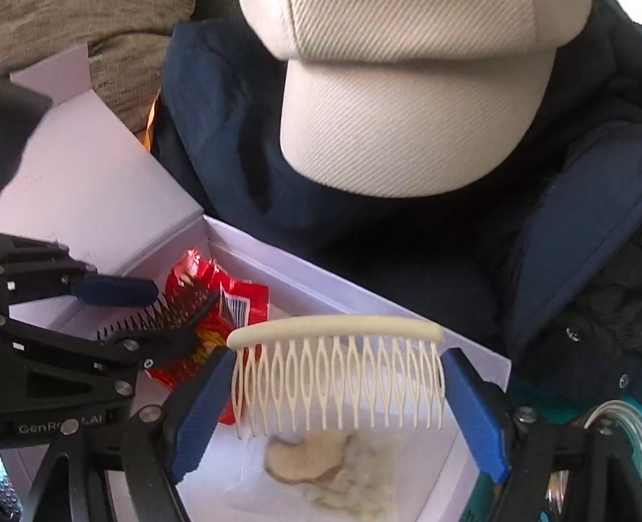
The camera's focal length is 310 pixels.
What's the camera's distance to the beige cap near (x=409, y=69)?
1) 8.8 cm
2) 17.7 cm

1

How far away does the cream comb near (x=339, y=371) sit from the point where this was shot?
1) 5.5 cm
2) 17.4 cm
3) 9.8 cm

3

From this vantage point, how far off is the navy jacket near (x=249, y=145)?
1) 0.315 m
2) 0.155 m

2

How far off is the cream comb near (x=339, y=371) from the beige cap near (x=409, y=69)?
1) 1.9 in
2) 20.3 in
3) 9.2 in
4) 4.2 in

4

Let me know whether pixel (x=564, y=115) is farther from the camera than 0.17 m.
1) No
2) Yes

1

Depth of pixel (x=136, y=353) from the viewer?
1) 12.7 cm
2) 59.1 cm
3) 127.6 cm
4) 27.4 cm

1

